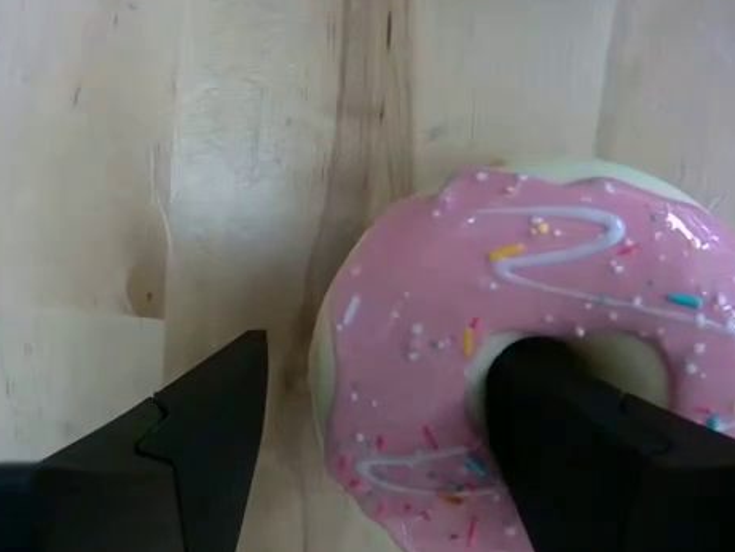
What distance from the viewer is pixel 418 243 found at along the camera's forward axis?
8.6 cm

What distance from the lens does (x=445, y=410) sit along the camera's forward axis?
0.087 metres

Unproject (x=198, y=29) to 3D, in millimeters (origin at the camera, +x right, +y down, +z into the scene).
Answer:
(-35, -52, 105)

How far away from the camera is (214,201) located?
11.0cm

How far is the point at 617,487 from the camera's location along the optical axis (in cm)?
6.4

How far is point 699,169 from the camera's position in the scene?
0.361ft

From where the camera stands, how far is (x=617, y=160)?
110mm

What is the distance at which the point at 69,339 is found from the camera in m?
0.114

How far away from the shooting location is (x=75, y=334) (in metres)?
0.113

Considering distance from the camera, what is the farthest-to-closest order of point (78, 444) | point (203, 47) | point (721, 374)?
point (203, 47), point (721, 374), point (78, 444)

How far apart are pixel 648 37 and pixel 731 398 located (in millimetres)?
71

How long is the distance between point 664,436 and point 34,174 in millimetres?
125

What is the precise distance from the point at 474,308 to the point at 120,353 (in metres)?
0.080

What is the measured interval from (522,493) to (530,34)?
0.088 meters

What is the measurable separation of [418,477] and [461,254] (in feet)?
0.127

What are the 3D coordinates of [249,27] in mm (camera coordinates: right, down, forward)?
(-25, -52, 105)

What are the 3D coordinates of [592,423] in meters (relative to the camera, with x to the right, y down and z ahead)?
(0.029, 0.019, 0.069)

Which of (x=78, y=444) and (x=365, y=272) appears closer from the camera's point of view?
(x=78, y=444)

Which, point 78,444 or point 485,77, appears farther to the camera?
point 485,77

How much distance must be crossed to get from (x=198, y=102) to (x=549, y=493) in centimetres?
9.8

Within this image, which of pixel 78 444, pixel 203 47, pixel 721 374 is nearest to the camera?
pixel 78 444

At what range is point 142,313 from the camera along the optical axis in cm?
11.3

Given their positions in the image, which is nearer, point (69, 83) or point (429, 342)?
point (429, 342)
